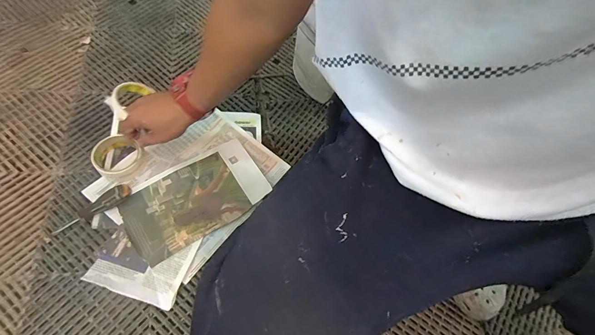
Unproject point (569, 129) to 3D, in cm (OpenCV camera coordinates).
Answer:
(20.0, -2.8, 23.5)

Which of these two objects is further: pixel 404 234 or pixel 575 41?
pixel 404 234

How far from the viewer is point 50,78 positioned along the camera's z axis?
729 mm

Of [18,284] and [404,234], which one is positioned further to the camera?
[18,284]

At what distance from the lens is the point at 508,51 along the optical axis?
0.670 feet

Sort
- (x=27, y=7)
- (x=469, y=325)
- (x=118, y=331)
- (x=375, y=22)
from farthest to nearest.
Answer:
(x=27, y=7) → (x=469, y=325) → (x=118, y=331) → (x=375, y=22)

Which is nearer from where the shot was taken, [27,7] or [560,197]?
[560,197]

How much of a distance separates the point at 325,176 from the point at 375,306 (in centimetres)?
13.5

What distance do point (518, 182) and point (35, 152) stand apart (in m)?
0.818

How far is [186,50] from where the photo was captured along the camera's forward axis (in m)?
0.825

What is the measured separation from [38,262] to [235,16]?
554mm

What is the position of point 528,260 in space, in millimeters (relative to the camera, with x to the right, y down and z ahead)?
(241, 96, 333)

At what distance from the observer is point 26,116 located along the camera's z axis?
0.679 m

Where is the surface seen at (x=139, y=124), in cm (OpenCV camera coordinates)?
(-26.5, -7.3, 53.5)

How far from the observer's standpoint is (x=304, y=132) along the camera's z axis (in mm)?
780

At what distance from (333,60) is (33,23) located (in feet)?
2.885

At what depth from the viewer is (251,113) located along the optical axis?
774mm

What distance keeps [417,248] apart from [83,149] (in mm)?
680

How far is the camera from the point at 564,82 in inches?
8.75

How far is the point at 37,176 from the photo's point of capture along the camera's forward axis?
627 millimetres

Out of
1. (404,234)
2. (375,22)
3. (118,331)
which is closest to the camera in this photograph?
(375,22)

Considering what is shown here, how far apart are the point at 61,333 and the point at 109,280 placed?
10.0cm

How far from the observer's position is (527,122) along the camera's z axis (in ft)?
0.827
